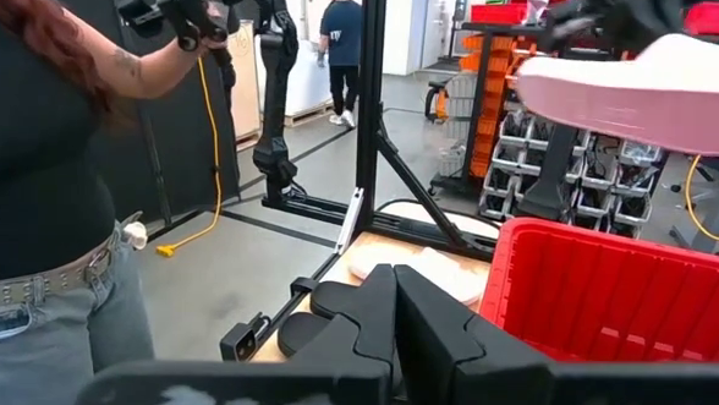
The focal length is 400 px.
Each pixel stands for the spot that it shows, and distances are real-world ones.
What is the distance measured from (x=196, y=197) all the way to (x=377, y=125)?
2.03 metres

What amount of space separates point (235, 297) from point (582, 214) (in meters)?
1.90

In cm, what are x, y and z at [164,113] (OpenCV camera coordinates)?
(-112.6, -51.4, 225.7)

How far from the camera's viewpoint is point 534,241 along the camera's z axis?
55.3 cm

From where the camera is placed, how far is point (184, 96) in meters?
2.32

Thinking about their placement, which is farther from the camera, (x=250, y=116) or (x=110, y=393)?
(x=250, y=116)

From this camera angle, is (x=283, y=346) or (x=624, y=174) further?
(x=624, y=174)

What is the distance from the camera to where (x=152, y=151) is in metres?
2.23

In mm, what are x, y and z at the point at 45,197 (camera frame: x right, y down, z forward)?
(-490, -8, 601)

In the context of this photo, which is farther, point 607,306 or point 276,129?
point 276,129

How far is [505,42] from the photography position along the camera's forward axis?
221.2cm

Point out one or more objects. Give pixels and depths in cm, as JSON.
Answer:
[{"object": "person", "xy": [45, 173], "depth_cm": 59.5}]

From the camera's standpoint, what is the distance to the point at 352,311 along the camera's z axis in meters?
0.07

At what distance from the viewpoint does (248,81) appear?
332.8cm

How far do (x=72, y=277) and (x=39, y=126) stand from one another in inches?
10.44

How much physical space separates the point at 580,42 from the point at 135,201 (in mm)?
2362

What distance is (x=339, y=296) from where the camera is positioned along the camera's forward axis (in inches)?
26.35

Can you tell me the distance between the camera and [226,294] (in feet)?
5.91
